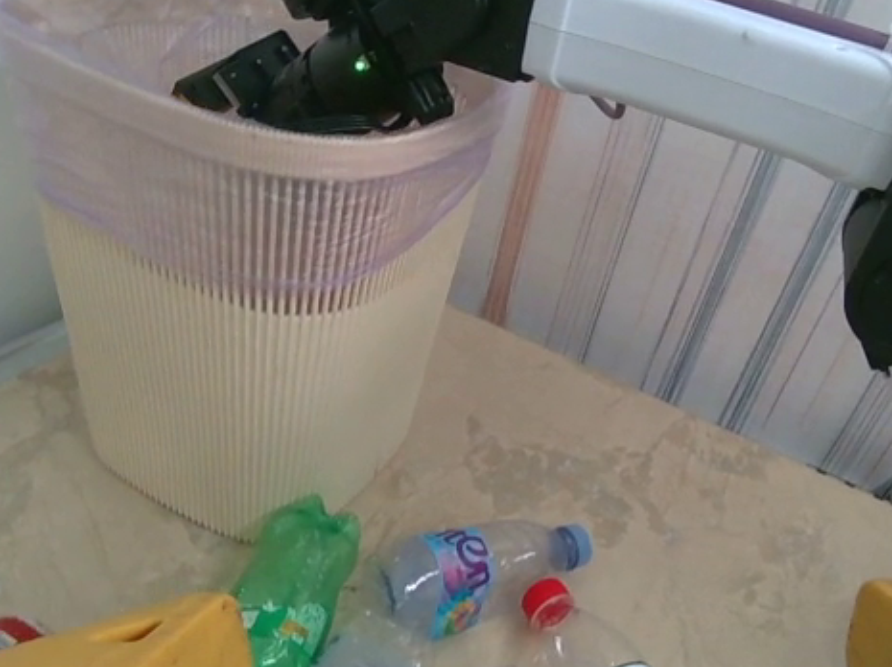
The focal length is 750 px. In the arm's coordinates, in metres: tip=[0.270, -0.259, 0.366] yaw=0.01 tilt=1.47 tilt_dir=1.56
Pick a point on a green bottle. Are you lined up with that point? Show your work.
Green bottle: pixel (294, 591)
Spot straight below the gripper: below the image
Offset right in the image: about -0.079 m
Offset up in the image: about 0.223 m
Image right, in the arm's axes = (cos(yaw), sin(yaw)) = (cos(0.01), sin(0.01)) = (1.000, 0.010)
Image up, in the arm's axes = (-sin(yaw), cos(yaw)) = (-0.010, 1.000)
Move = offset right * image right + offset up * image up = -0.079 * (1.000, 0.010) + 0.223 * (-0.010, 1.000) = (-0.081, 0.222) m
Target = tip + move = (0.270, -0.259) + (-0.081, 0.222) = (0.189, -0.037) m
Length of the move = sqrt((-0.081)^2 + 0.222^2) = 0.236 m
Lined up (within 0.02 m)? 0.236 >= 0.02, so no
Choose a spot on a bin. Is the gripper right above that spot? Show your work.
Bin: pixel (236, 351)
Spot straight below the gripper: below the image
Offset right in the image: about -0.131 m
Offset up in the image: about 0.278 m
Image right, in the arm's axes = (cos(yaw), sin(yaw)) = (cos(0.01), sin(0.01)) = (1.000, 0.010)
Image up, in the arm's axes = (-sin(yaw), cos(yaw)) = (-0.010, 1.000)
Move = offset right * image right + offset up * image up = -0.131 * (1.000, 0.010) + 0.278 * (-0.010, 1.000) = (-0.134, 0.277) m
Target = tip + move = (0.270, -0.259) + (-0.134, 0.277) = (0.136, 0.018) m
Length of the move = sqrt((-0.134)^2 + 0.277^2) = 0.308 m
Lined up (within 0.02 m)? 0.308 >= 0.02, so no
